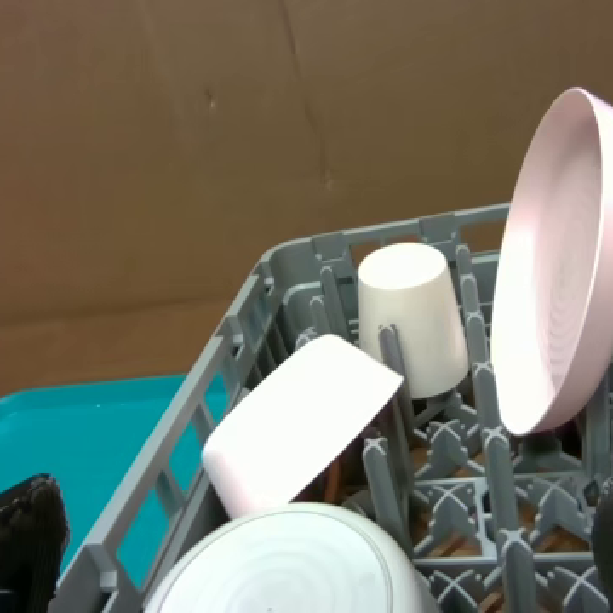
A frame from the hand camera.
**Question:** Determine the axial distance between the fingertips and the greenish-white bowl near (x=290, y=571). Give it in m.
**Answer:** 0.06

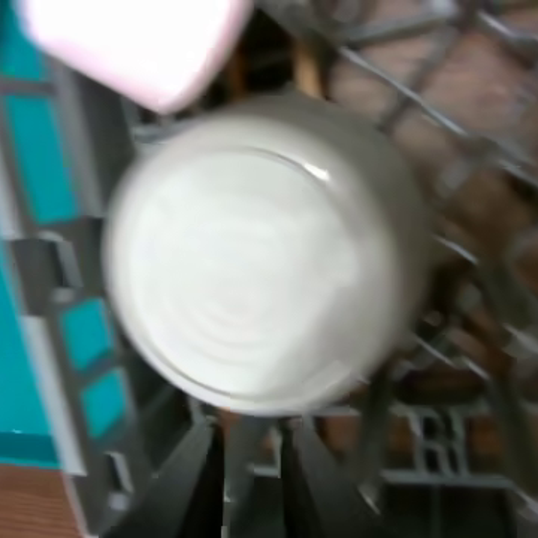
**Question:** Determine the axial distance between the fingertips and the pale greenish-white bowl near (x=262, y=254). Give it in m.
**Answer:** 0.07

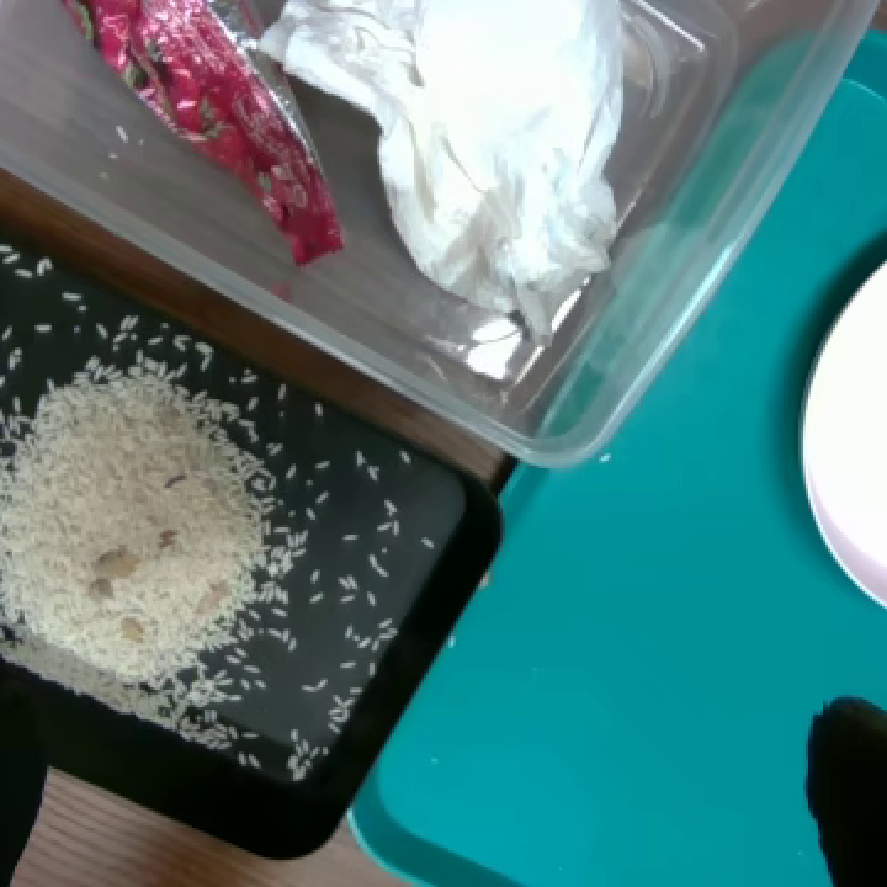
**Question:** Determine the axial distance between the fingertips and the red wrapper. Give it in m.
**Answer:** 0.24

